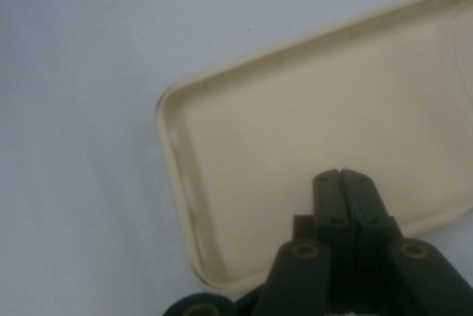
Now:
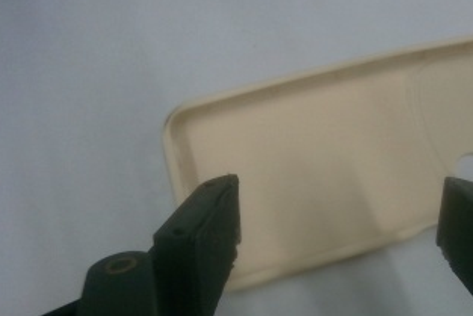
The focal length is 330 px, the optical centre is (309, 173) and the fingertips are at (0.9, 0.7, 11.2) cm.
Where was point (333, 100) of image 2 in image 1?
[347, 66]
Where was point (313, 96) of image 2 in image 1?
[324, 63]
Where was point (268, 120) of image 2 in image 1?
[273, 94]
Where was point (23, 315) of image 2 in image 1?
out of view
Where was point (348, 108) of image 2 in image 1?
[366, 73]
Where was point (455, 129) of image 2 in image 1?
out of view
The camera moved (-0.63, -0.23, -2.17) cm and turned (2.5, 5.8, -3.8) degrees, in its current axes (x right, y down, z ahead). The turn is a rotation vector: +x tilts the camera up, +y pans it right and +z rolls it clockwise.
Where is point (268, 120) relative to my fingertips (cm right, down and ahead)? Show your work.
In image 1: (273, 94)
Lens distortion: small
With the camera's turn undone = (273, 94) rotated by (-2.5, -5.8, 3.8) degrees = (244, 105)
Disparity in x = 244 - 268 = -24 px
Pixels from centre = 244 - 309 = -65 px
Depth = (focal length × move right - pixels from centre × move ahead) / disparity = (330 × (-0.63) - (-65) × (-2.17)) / (-24) = (-207.9 - 141.05) / (-24) = -348.95 / (-24) = 14.5 cm
Right of the camera = (x - centre x) × depth / focal length = (268 - 309) × 14.5 / 330 = -1.8 cm
Down from the camera = (y - centre y) × depth / focal length = (120 - 173) × 14.5 / 330 = -2.3 cm
From the fingertips = (right, down, depth) - fingertips = (-1.8, -2.3, 14.5) - (0.9, 0.7, 11.2) = (-2.7, -3.0, 3.3) cm
Would the fingertips close on that exact spot? no
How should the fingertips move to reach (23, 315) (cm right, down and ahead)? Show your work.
In image 1: out of view, so can't triangulate
Depth by eye ≈ 12.8 cm
Right of the camera = (x - centre x) × depth / focal length = (23 - 309) × 12.8 / 330 = -11.1 cm
Down from the camera = (y - centre y) × depth / focal length = (315 - 173) × 12.8 / 330 = 5.5 cm
From the fingertips = (right, down, depth) - fingertips = (-11.1, 5.5, 12.8) - (0.9, 0.7, 11.2) = (-12.0, 4.8, 1.6) cm
Would the fingertips close on that exact spot? no
